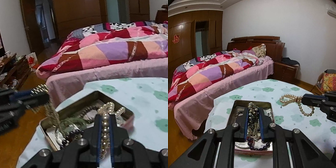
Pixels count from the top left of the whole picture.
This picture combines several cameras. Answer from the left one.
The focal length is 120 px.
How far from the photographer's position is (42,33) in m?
4.113

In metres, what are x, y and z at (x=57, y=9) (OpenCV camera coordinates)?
(-0.761, -1.939, 2.776)

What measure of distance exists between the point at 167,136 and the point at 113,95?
216 millimetres

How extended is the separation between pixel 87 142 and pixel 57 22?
342.8cm

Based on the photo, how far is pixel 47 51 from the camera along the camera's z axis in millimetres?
3722

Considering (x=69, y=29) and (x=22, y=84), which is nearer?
(x=22, y=84)

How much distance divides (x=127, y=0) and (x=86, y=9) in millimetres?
1109

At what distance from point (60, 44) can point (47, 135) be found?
13.210 ft

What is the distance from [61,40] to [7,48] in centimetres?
155.9

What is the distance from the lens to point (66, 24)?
3.012m

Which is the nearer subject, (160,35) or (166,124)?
(166,124)

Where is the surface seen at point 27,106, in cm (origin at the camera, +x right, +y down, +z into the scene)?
(-7.6, 2.8, 15.1)

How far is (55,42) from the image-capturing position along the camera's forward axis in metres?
4.411

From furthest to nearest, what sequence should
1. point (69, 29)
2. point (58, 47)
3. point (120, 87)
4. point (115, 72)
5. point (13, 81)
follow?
point (58, 47) → point (69, 29) → point (13, 81) → point (115, 72) → point (120, 87)

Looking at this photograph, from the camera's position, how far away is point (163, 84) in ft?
1.236

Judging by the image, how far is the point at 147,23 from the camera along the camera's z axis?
1882 millimetres

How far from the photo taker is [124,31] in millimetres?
1155

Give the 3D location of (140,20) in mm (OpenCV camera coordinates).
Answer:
(1508, -1810, 2838)

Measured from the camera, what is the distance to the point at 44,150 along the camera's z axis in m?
0.069

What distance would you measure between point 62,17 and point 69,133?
10.747 ft

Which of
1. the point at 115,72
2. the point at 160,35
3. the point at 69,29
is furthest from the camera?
the point at 69,29

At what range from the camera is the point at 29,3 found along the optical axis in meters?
2.883

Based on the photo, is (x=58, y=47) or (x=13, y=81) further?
(x=58, y=47)
